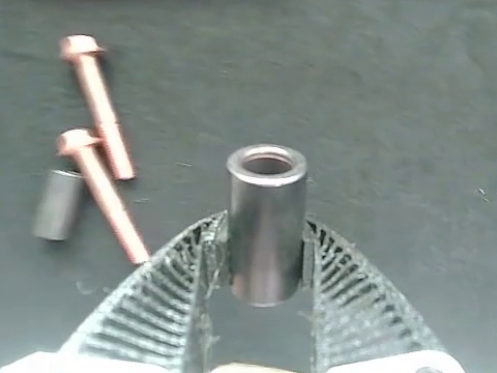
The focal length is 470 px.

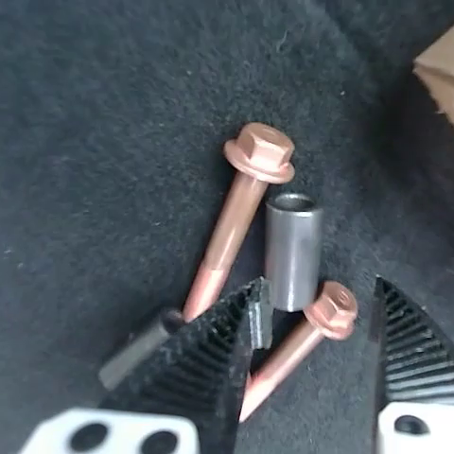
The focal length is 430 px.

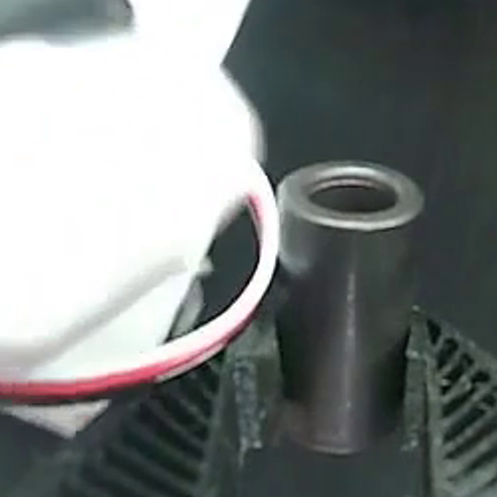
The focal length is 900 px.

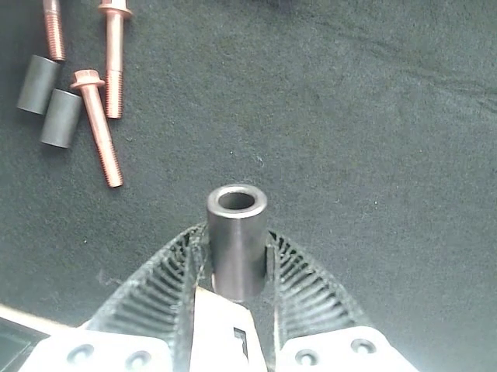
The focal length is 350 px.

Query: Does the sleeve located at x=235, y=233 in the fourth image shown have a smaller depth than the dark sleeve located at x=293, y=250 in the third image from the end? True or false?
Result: true
